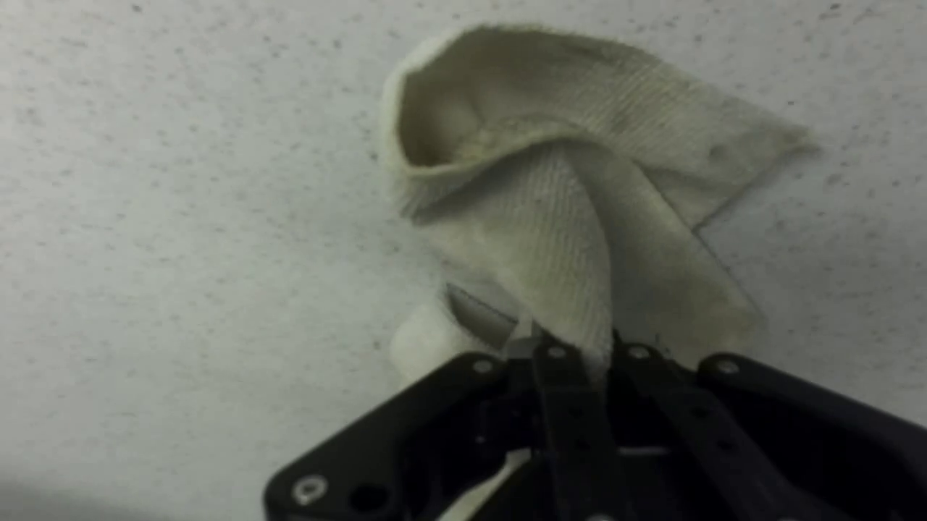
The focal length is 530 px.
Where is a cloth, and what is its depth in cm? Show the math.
Location: (568, 153)
Edge pixels: (382, 99), (717, 262)
Apparent span = sqrt((717 - 382)^2 + (262 - 99)^2) = 373 px
Actual span ≈ 11.5 cm
Depth = focal length * actual span / apparent span = 530 * 11.5 / 373 = 16.3 cm
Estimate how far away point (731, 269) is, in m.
0.173
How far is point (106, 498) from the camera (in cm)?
26.9
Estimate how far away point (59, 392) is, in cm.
23.0
